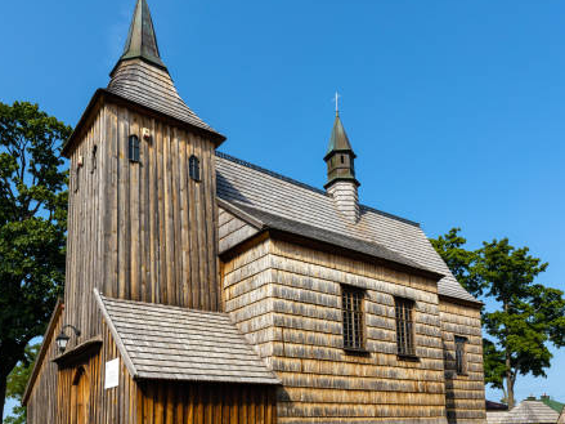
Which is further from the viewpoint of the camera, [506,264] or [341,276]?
[506,264]

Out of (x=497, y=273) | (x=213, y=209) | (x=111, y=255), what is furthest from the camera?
(x=497, y=273)

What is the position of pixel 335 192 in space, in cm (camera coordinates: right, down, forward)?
(245, -90, 2766)

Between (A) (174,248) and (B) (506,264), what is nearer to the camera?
(A) (174,248)

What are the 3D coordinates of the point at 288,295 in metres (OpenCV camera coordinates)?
(0.18, 2.41, 17.07)

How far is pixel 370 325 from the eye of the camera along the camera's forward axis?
1942 cm

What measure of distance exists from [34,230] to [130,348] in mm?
15652

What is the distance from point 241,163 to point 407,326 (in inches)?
346

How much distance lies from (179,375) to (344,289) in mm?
7001

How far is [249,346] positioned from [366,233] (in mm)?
10646

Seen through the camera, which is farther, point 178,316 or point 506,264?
point 506,264

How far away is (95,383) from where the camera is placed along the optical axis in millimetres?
15626

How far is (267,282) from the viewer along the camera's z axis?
662 inches

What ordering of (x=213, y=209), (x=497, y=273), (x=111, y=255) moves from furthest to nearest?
(x=497, y=273)
(x=213, y=209)
(x=111, y=255)

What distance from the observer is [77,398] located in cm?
1739

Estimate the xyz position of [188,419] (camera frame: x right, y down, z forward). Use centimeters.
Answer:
(-227, 499, 1420)

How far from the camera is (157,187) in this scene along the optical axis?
1840 cm

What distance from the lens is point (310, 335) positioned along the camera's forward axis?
56.9ft

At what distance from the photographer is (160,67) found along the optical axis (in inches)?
847

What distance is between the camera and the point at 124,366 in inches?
554

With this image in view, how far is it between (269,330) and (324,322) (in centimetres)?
220

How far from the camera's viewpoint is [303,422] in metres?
16.6

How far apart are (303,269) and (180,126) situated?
20.8 feet
